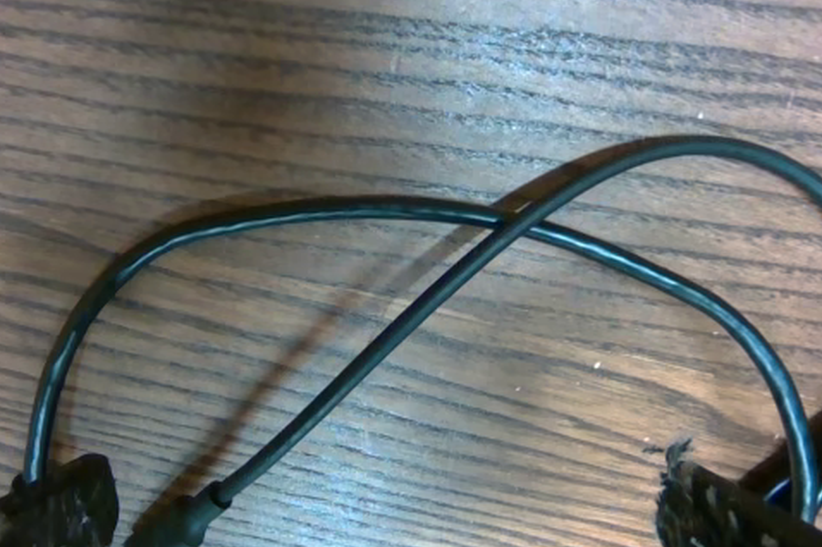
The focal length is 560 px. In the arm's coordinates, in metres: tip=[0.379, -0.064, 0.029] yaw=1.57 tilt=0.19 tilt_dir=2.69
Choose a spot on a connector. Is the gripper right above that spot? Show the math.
Connector: at (162, 542)
Spot straight below the gripper: (375, 391)
Error right in the image ≈ -0.050 m
Error up in the image ≈ -0.035 m
Image right, in the arm's axes = (cos(yaw), sin(yaw)) = (cos(1.57), sin(1.57)) = (0.001, 1.000)
Image up, in the arm's axes = (-sin(yaw), cos(yaw)) = (-1.000, 0.001)
Move = error right · image right + error up · image up = -0.050 · (0.001, 1.000) + (-0.035) · (-1.000, 0.001) = (0.035, -0.050) m
Target = tip + move = (0.379, -0.064) + (0.035, -0.050) = (0.414, -0.114) m
Length of the move = √(0.035² + (-0.050)²) = 0.061 m
Lined up (within 0.02 m)? 0.061 ≥ 0.02, so no
